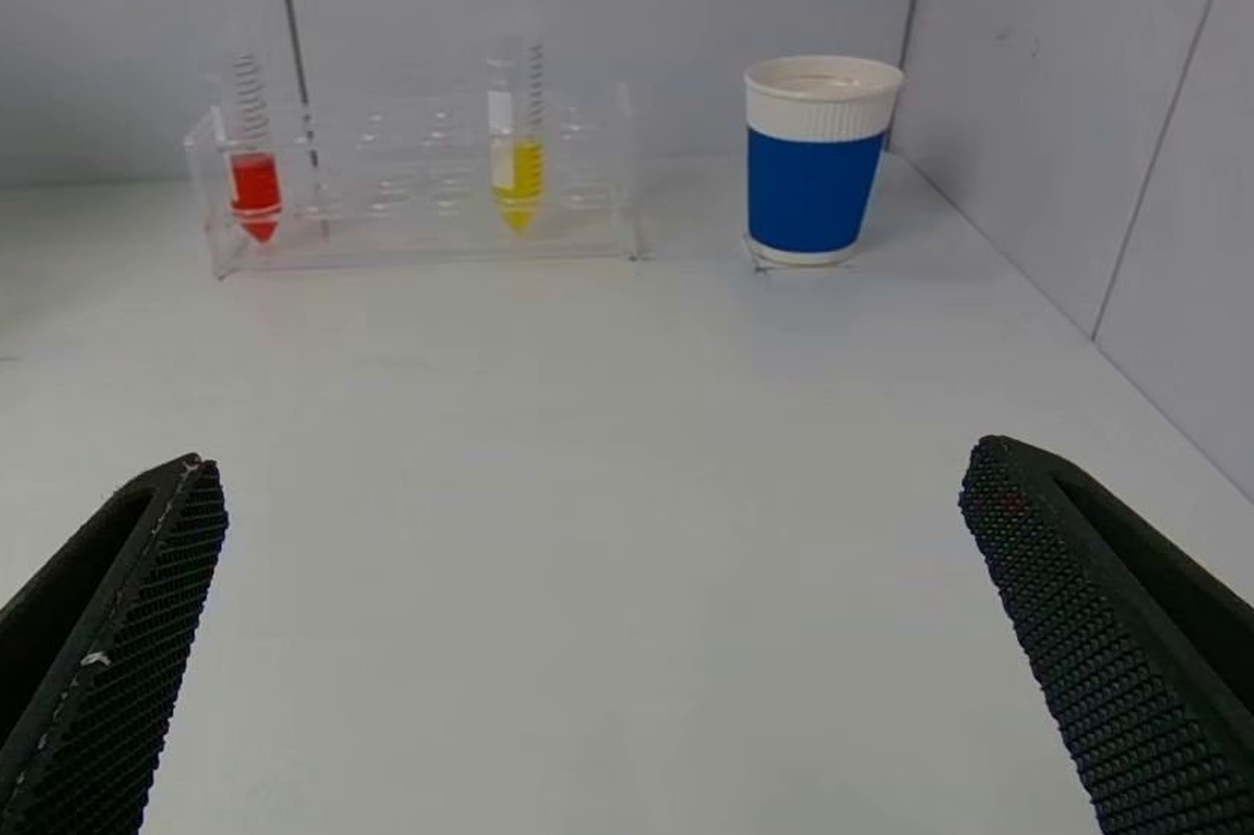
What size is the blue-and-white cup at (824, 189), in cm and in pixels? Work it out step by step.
Actual size: about 10.9 cm
Edges: (824, 56), (824, 263)
Size in pixels = 263 - 56 = 207 px
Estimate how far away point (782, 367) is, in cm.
44.2
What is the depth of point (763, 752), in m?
0.269
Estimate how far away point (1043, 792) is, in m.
0.256
